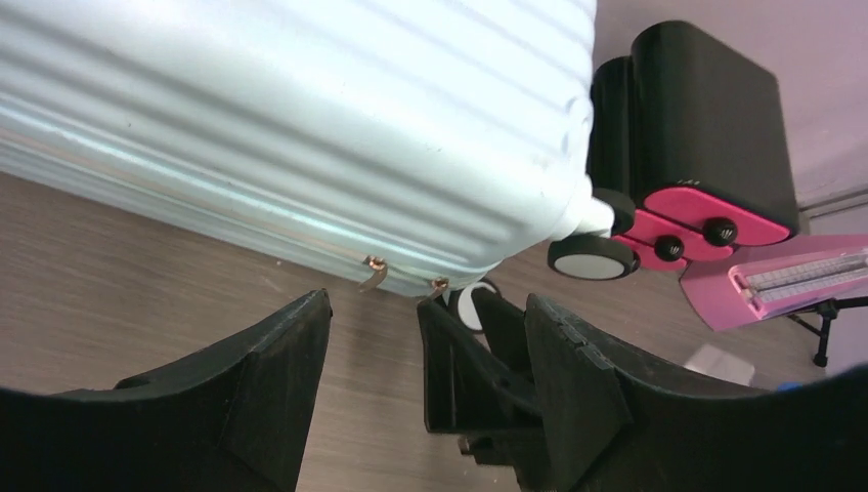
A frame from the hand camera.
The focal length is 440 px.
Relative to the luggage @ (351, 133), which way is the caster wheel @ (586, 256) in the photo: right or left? Right
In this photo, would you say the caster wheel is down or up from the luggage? Down
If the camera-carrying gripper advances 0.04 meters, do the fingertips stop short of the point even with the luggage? Yes
